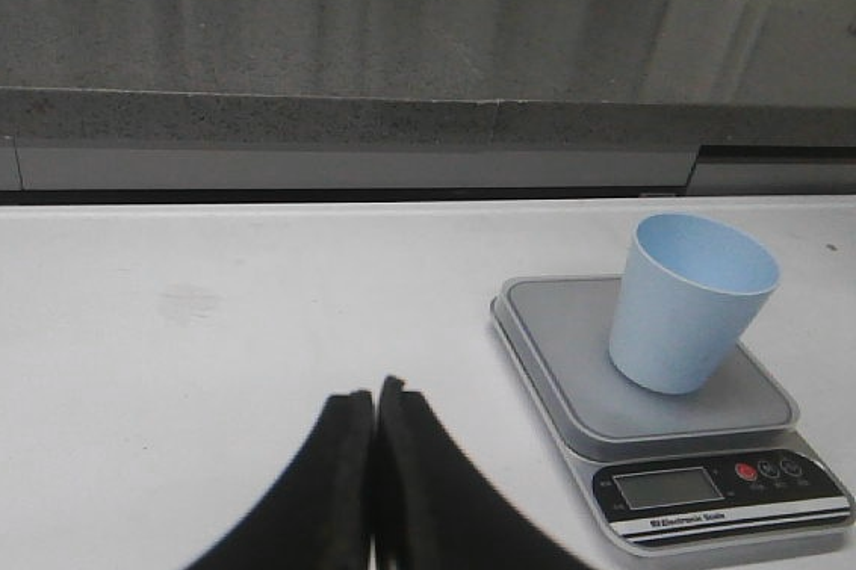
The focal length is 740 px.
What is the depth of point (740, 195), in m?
0.74
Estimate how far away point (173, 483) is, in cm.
38.4
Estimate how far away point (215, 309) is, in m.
0.50
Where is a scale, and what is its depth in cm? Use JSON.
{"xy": [707, 469], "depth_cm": 40.5}
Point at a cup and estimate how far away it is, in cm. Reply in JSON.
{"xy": [660, 353], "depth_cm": 40.7}
